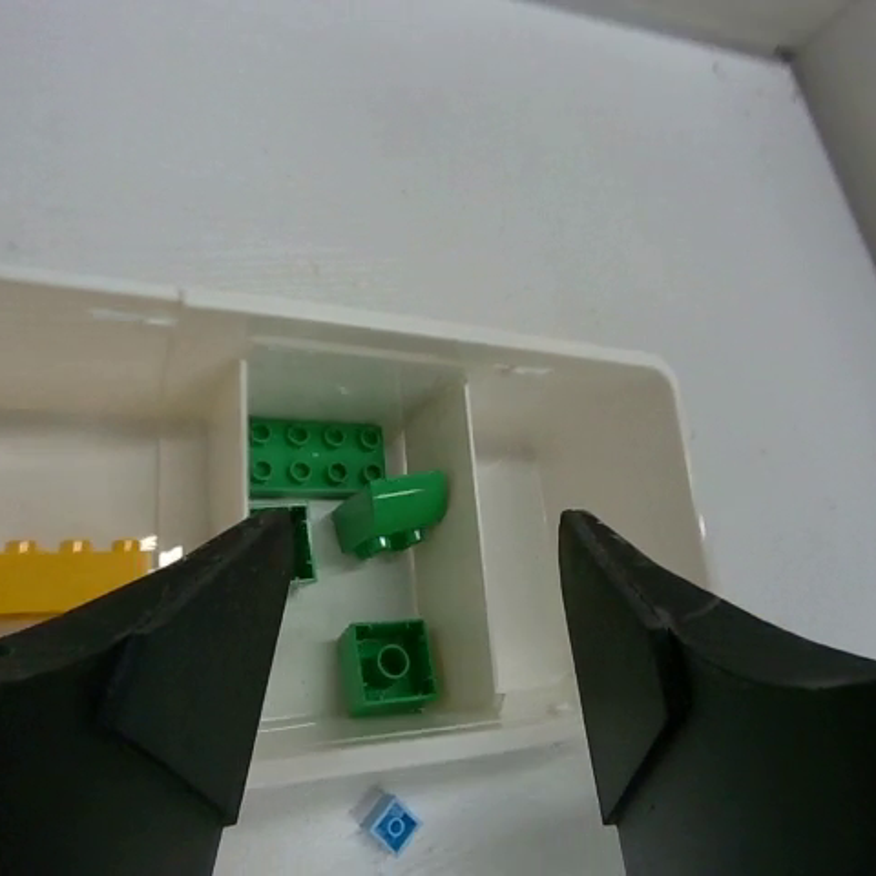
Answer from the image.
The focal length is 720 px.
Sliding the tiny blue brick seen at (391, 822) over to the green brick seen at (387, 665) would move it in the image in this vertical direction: up.
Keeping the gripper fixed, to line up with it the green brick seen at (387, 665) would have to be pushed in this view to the right.
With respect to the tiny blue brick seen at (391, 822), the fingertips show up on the right side of the frame.
